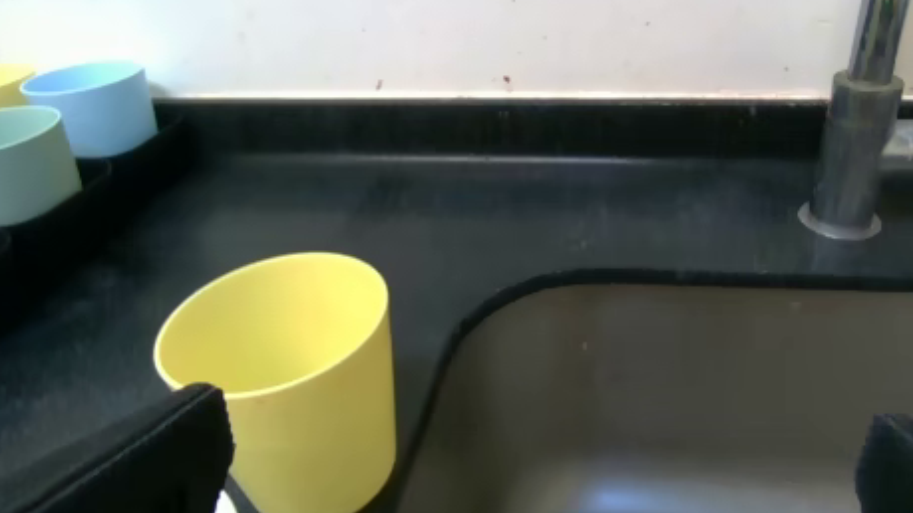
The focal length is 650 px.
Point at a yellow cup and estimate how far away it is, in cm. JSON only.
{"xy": [279, 337], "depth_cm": 25.9}
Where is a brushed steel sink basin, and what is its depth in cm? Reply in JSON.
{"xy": [655, 408], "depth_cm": 40.2}
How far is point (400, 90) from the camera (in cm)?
50.0
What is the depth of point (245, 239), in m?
0.420
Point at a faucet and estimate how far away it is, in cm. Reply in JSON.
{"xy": [872, 146], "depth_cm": 36.5}
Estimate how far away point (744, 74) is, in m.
0.467
